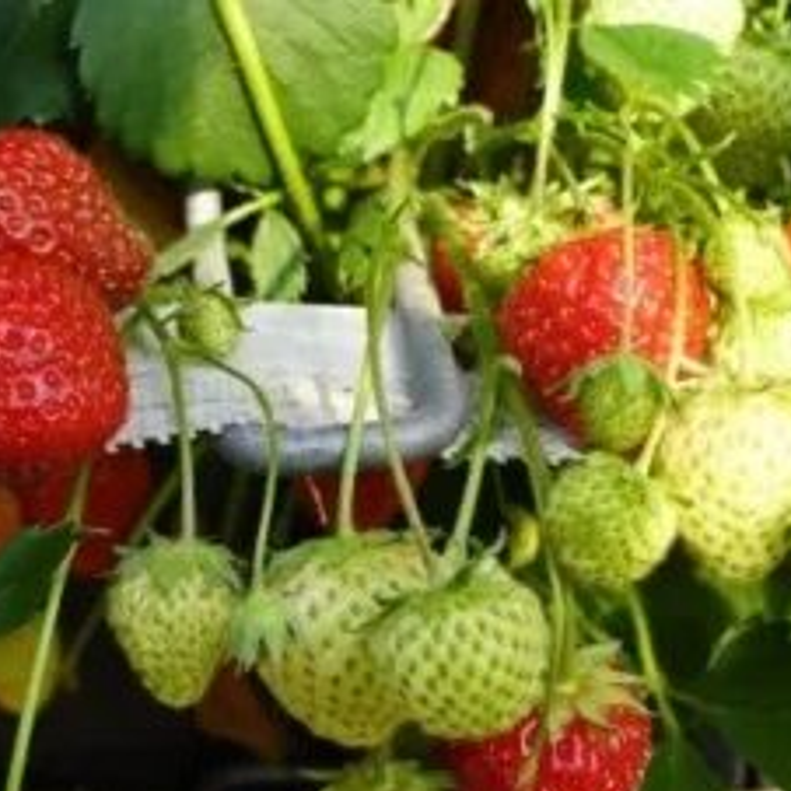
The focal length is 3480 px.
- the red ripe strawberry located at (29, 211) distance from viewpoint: 52 cm
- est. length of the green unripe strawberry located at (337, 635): 3 cm
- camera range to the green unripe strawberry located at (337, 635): 50 cm
